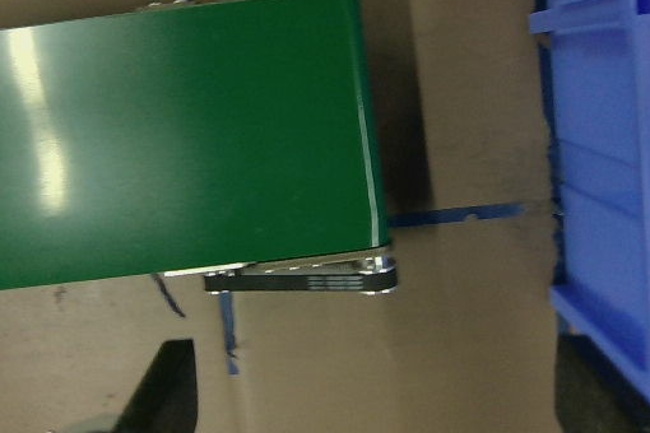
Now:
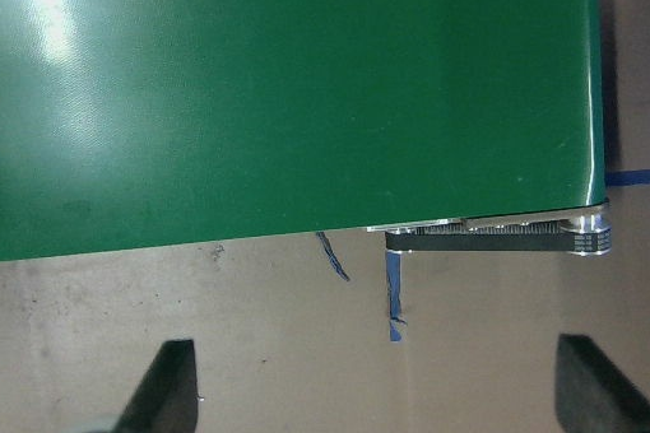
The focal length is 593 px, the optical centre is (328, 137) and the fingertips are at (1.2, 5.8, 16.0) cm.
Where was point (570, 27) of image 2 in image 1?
[340, 85]
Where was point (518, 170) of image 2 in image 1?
[301, 217]
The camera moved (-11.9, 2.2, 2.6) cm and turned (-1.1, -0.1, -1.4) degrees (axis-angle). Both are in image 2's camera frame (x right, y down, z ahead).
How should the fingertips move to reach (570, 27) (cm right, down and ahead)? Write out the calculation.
In image 1: (340, 85)
Lens distortion: small
With the camera's turn undone = (340, 85) rotated by (1.1, 0.1, 1.4) degrees = (342, 74)
Disparity in x = 342 − 570 = -228 px
Pixels from centre = 342 − 328 = 14 px
Depth = (focal length × move right − pixels from centre × move ahead) / disparity = (593 × (-11.9) − 14 × 2.6) / (-228) = (-7056.7 − 36.4) / (-228) = -7093.1 / (-228) = 31.1 cm
Right of the camera = (x − centre x) × depth / focal length = (570 − 328) × 31.1 / 593 = 12.7 cm
Down from the camera = (y − centre y) × depth / focal length = (27 − 137) × 31.1 / 593 = -5.8 cm
Offset = (right, down, depth) − fingertips = (12.7, -5.8, 31.1) − (1.2, 5.8, 16.0) = (11.5, -11.6, 15.1) cm
If I closed now, would that point be between the fingertips? no
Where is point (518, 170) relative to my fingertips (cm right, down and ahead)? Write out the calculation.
In image 1: (301, 217)
Lens distortion: small
With the camera's turn undone = (301, 217) rotated by (1.1, 0.1, 1.4) degrees = (300, 205)
Disparity in x = 300 − 518 = -218 px
Pixels from centre = 300 − 328 = -28 px
Depth = (focal length × move right − pixels from centre × move ahead) / disparity = (593 × (-11.9) − (-28) × 2.6) / (-218) = (-7056.7 − (-72.8)) / (-218) = -6983.9 / (-218) = 32.0 cm
Right of the camera = (x − centre x) × depth / focal length = (518 − 328) × 32.0 / 593 = 10.3 cm
Down from the camera = (y − centre y) × depth / focal length = (170 − 137) × 32.0 / 593 = 1.8 cm
Offset = (right, down, depth) − fingertips = (10.3, 1.8, 32.0) − (1.2, 5.8, 16.0) = (9.1, -4.0, 16.0) cm
If I closed now, would that point be between the fingertips? no
